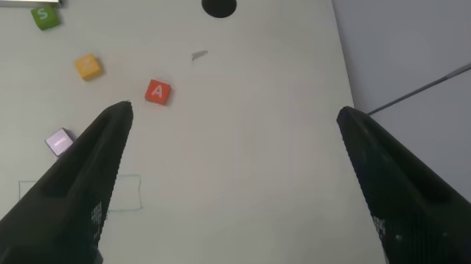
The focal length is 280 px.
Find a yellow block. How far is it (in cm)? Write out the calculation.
Pixel: (88, 65)
Edges: (83, 57), (93, 77)
Size in pixels = sqrt((93 - 83)**2 + (77 - 57)**2) = 22 px
Real size ~ 3.4 cm
Distance = focal length * real size / size in pixels = 280 * 3.4 / 22 = 43.3 cm
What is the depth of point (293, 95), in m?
0.441
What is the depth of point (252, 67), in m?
0.447
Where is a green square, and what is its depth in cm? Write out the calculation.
Pixel: (46, 18)
Edges: (35, 21), (55, 12)
Size in pixels = sqrt((55 - 35)**2 + (21 - 12)**2) = 22 px
Real size ~ 3.1 cm
Distance = focal length * real size / size in pixels = 280 * 3.1 / 22 = 39.5 cm
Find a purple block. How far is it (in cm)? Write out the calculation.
Pixel: (58, 142)
Edges: (51, 148), (68, 135)
Size in pixels = sqrt((68 - 51)**2 + (148 - 135)**2) = 21 px
Real size ~ 2.8 cm
Distance = focal length * real size / size in pixels = 280 * 2.8 / 21 = 37.3 cm
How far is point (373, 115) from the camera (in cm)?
42.9
